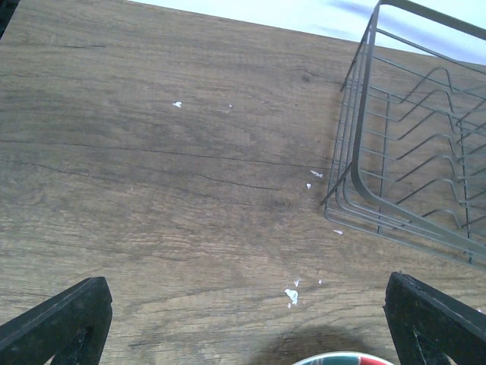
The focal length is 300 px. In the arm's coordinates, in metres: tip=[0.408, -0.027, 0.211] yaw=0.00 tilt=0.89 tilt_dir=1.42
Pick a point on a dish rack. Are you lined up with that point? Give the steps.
Dish rack: at (407, 175)
Spot straight below the gripper: (209, 314)
Gap right in the picture: about 0.239 m
Gap up in the picture: about 0.159 m
Picture right, in the arm's axes = (cos(yaw), sin(yaw)) = (cos(0.00), sin(0.00)) = (1.000, 0.000)
Picture up, in the arm's axes = (-sin(yaw), cos(yaw)) = (0.000, 1.000)
Move = gap right * picture right + gap up * picture up = 0.239 * (1.000, 0.000) + 0.159 * (0.000, 1.000) = (0.239, 0.159) m
Goal = tip + move = (0.408, -0.027) + (0.239, 0.159) = (0.647, 0.132) m
Length of the move = sqrt(0.239^2 + 0.159^2) = 0.287 m
Lined up (within 0.02 m)? 0.287 >= 0.02, so no
